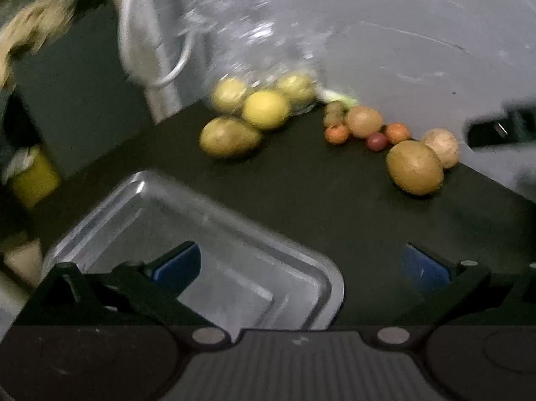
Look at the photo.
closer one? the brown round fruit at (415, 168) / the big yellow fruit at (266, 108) brown round fruit
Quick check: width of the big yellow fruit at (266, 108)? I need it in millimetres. 69
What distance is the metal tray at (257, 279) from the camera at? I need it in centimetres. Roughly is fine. 30
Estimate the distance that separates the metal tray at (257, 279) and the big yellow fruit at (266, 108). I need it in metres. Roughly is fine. 0.23
